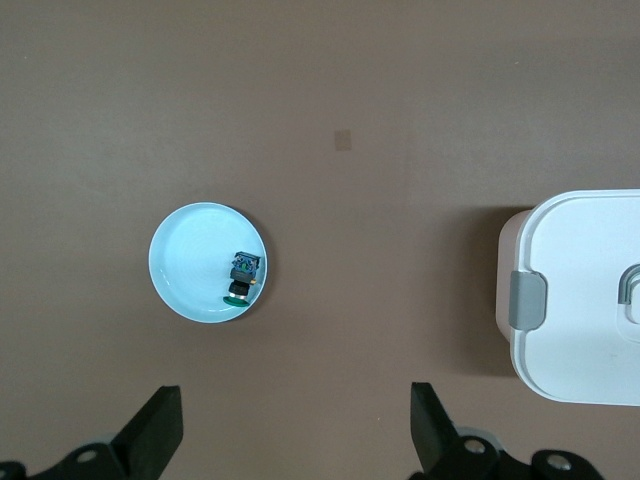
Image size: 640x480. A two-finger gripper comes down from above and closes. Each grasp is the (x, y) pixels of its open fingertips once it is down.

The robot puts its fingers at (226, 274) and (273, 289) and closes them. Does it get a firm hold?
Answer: Yes

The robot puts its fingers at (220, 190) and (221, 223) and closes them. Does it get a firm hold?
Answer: Yes

